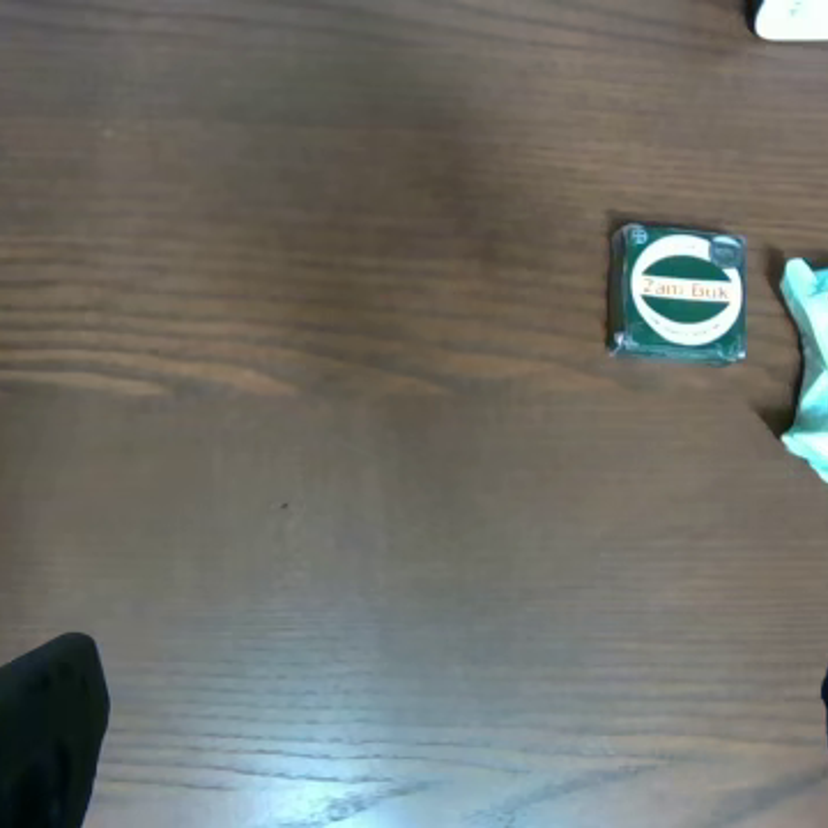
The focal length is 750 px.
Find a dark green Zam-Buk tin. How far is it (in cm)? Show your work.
Pixel: (675, 265)
Endpoints: (612, 290), (743, 298)
Size in the image = √((743 − 612)² + (298 − 290)²) = 131 px
Real size ≈ 6.4 cm
Distance from the camera = focal length × real size / size in the image = 750 × 6.4 / 131 = 36.6 cm
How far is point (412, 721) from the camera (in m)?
0.344
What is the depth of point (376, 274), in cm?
37.6
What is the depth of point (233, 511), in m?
0.351
